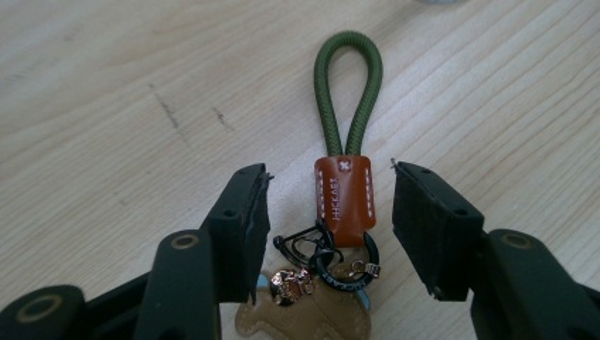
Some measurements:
From this vantage point, how far off is the keychain seen at (341, 191)? (in mm)
The depth is 134 mm.
Tell me how far into the scene the spot at pixel (191, 126) sits, measured from the camera. (in mm)
Close to 156 mm.
Can you tell how far the spot at pixel (137, 210) is from the camera? (in mm)
Approximately 149 mm.
Please report the distance between the lens and the spot at pixel (293, 296). (in mm)
I'd say 130 mm.
Report the point-to-point distance between the spot at pixel (132, 37) and the spot at pixel (293, 296). (in mm)
159 mm
When you look at this picture and think about how far things are from the camera, which would you say is nearer, the spot at pixel (132, 37) or the spot at pixel (490, 167)?
The spot at pixel (490, 167), I think.
Has the spot at pixel (163, 162) got more than 79 mm of space between it and the camera? Return a boolean.
true
